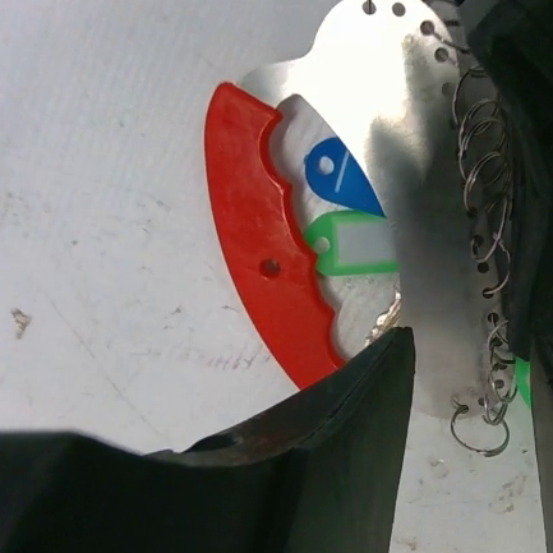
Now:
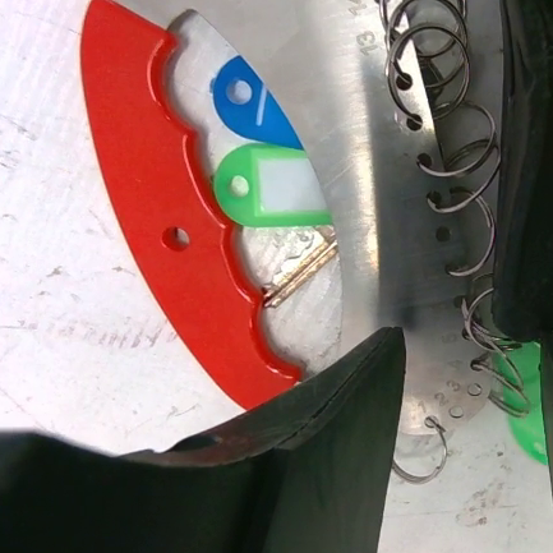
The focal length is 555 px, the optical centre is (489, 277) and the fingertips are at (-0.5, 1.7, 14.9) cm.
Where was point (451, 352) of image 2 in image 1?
[480, 356]
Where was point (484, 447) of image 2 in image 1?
[511, 445]
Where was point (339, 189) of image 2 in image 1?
[403, 233]
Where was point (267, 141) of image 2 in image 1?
[345, 205]
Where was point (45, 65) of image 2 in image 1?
[182, 155]
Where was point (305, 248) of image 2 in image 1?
[373, 286]
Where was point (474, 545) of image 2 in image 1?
[503, 530]
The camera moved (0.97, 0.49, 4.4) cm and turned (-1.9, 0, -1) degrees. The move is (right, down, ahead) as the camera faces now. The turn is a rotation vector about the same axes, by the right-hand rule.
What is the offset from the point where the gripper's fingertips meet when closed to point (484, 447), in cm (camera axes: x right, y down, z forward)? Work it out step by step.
In image 1: (511, 445)
Lens distortion: small
With the camera's turn undone = (511, 445) rotated by (1.9, 0, 1) degrees = (508, 425)
Parallax in x = 508 - 484 = 24 px
Pixels from centre = 508 - 489 = 19 px
Depth = (focal length · move right - pixels from centre · move ahead) / parallax = (555 · 0.97 - 19 · 4.4) / 24 = (538.35 - 83.6) / 24 = 454.75 / 24 = 18.9 cm
Right of the camera = (x - centre x) · depth / focal length = (484 - 489) · 18.9 / 555 = -0.2 cm
Down from the camera = (y - centre y) · depth / focal length = (447 - 277) · 18.9 / 555 = 5.8 cm
From the fingertips = (right, down, depth) - fingertips = (-0.2, 5.8, 18.9) - (-0.5, 1.7, 14.9) = (0.3, 4.1, 4.0) cm
Between the fingers? no
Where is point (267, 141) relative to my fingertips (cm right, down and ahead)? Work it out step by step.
In image 1: (345, 205)
Lens distortion: small
With the camera's turn undone = (345, 205) rotated by (1.9, 0, 1) degrees = (346, 184)
Parallax in x = 346 - 267 = 79 px
Pixels from centre = 346 - 489 = -143 px
Depth = (focal length · move right - pixels from centre · move ahead) / parallax = (555 · 0.97 - (-143) · 4.4) / 79 = (538.35 - (-629.2)) / 79 = 1167.55 / 79 = 14.8 cm
Right of the camera = (x - centre x) · depth / focal length = (267 - 489) · 14.8 / 555 = -5.9 cm
Down from the camera = (y - centre y) · depth / focal length = (141 - 277) · 14.8 / 555 = -3.6 cm
From the fingertips = (right, down, depth) - fingertips = (-5.9, -3.6, 14.8) - (-0.5, 1.7, 14.9) = (-5.4, -5.3, -0.1) cm
Between the fingers? no
